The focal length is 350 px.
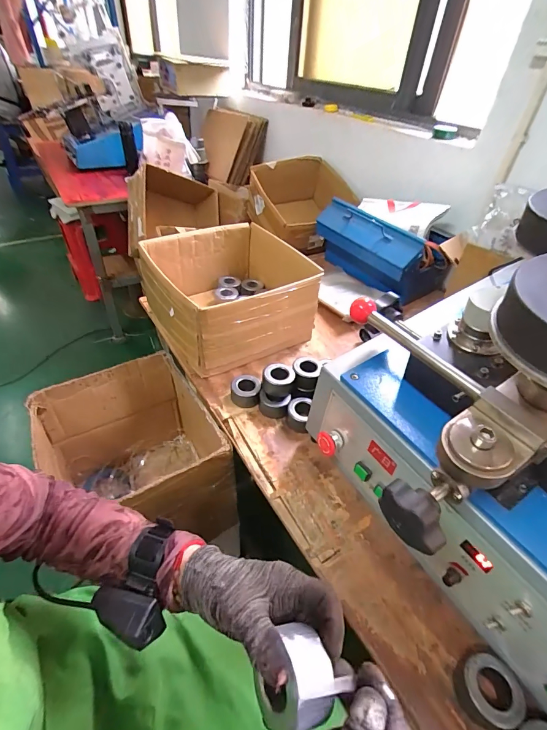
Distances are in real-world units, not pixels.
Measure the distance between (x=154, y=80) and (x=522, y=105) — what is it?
1.89 meters

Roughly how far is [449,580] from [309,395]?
1.199 feet

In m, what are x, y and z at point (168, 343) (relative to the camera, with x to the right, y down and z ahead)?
(-0.236, -0.049, 0.796)

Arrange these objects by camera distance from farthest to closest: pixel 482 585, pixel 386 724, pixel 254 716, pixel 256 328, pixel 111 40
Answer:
pixel 111 40 > pixel 256 328 > pixel 482 585 > pixel 254 716 > pixel 386 724

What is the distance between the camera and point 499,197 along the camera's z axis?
828mm

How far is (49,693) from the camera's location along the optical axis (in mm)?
348

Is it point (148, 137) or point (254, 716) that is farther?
point (148, 137)

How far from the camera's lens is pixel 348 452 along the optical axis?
54.9 centimetres

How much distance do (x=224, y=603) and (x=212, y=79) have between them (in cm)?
218.9

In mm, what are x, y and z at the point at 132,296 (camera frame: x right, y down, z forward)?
(-708, -342, 1765)

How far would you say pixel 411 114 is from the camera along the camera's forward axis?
1.15 meters

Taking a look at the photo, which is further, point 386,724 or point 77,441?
point 77,441

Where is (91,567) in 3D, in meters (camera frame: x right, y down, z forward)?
(-0.181, 0.201, 0.349)

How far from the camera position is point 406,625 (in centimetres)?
44.9

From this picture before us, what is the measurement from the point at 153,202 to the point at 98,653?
1494 mm

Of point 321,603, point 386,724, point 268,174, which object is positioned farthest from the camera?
point 268,174

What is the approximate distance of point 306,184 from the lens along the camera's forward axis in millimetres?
1400

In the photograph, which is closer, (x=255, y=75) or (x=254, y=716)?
(x=254, y=716)

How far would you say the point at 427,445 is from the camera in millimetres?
453

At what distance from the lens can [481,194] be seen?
1005mm

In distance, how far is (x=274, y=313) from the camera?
2.418ft

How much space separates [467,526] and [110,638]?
420mm

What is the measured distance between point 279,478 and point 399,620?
0.25 meters
